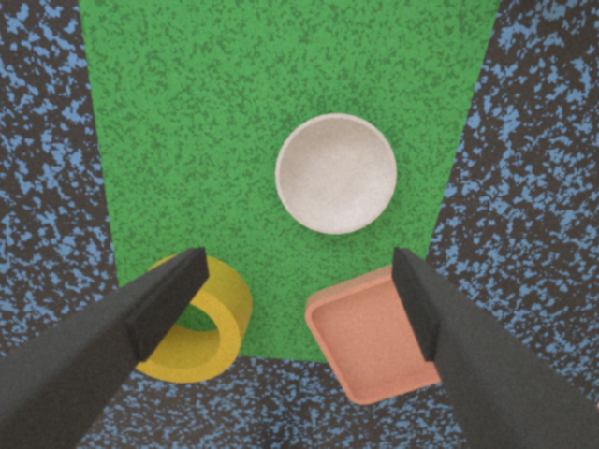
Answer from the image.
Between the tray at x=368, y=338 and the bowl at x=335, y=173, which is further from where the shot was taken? tray
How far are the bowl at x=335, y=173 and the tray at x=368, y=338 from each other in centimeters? 18.4
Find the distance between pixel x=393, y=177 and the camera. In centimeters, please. 22.3
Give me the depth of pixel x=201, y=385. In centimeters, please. 35.0
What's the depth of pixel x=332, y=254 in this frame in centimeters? 27.6
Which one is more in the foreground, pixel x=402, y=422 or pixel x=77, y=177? pixel x=77, y=177
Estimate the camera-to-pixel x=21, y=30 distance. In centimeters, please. 22.8
